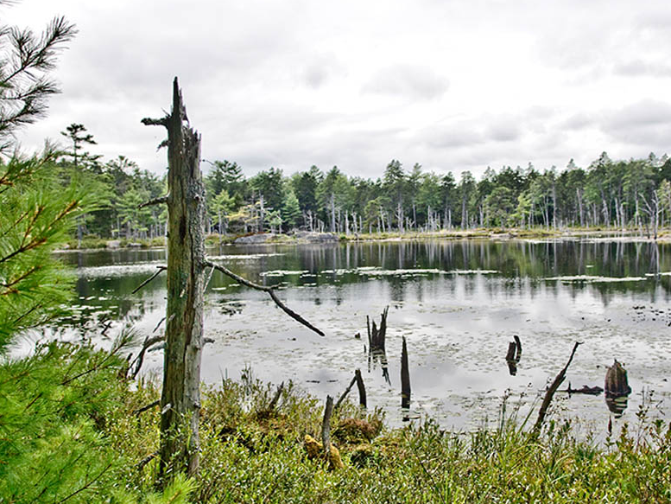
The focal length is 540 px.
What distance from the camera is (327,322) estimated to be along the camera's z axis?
61.9 ft

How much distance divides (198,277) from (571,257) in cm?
4354

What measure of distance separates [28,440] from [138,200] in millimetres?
72401

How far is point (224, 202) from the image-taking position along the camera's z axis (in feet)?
265

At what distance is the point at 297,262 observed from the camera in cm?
4631

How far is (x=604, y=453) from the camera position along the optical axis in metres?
6.62

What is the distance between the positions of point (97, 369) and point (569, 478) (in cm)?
450

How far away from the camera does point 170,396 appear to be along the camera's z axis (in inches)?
208

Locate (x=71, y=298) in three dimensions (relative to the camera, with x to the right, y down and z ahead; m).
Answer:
(-0.96, 0.17, 2.06)

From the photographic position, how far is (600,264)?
36.7m

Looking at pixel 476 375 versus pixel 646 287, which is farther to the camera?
pixel 646 287

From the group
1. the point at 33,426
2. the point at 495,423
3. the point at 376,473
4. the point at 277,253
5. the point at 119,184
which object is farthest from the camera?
the point at 119,184

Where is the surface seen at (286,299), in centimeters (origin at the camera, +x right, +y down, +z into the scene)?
(-215, 214, 2432)

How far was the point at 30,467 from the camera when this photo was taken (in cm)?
234

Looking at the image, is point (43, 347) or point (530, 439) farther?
point (530, 439)

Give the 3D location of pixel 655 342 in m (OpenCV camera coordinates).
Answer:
(8.94, 2.54, 14.33)

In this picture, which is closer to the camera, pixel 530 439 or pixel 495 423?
pixel 530 439

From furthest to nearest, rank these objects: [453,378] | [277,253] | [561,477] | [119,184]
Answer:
[119,184] > [277,253] > [453,378] > [561,477]

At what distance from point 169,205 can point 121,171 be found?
3046 inches

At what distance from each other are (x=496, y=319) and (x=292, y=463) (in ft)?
47.7

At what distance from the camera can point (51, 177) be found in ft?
7.99

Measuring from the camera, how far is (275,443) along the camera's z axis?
649cm

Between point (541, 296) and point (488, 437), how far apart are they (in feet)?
57.9
